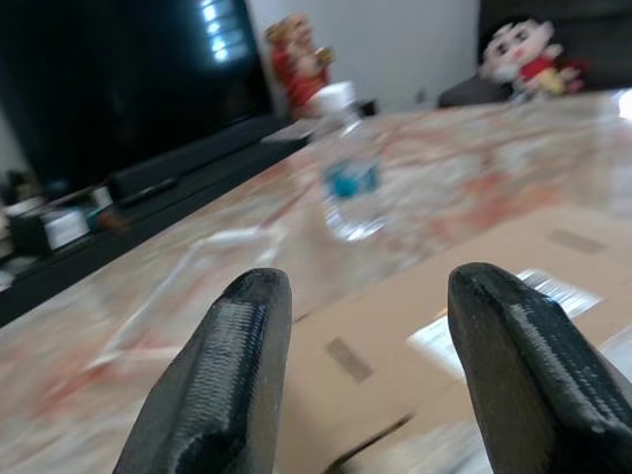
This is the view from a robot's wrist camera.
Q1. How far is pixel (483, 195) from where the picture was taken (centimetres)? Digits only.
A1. 47

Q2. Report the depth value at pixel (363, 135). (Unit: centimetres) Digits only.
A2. 42

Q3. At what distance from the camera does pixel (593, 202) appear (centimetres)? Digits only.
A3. 40

